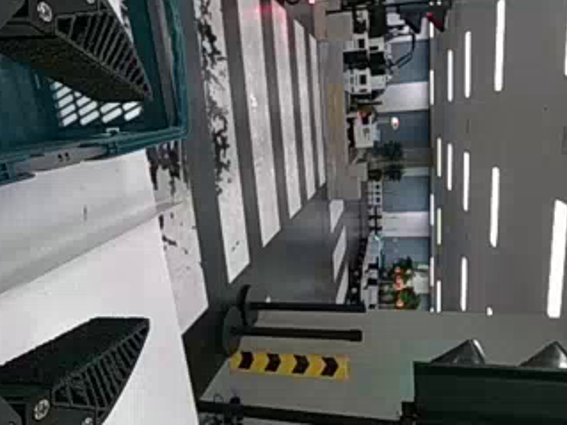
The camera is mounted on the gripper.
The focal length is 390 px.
### Tell me the distance from the viewpoint to the spot at [345, 390]. A rough figure will do. Say it as you would aloud.
eight feet

### Tell me the distance from the viewpoint to the spot at [263, 404]. A rough figure will do. Say it as you would aloud.
nine feet

### Tell me the distance from the viewpoint to the spot at [420, 342]. A rough figure will do. Say it as you would aloud.
nine feet

### Tell me the distance from the viewpoint to the spot at [375, 400]. A rough figure will do. Say it as you would aloud.
eight feet

### Tell me the distance from the viewpoint to the spot at [372, 118]. A rough figure will do. Say it as you would aloud.
thirty feet

### Given the spot at [34, 255] and the crate at [77, 150], return the one closer to the camera.
the crate at [77, 150]

### Checking: how far is the spot at [25, 256] from the spot at [345, 390]? A rough figure will do. Say it as you would aloud.
eight feet

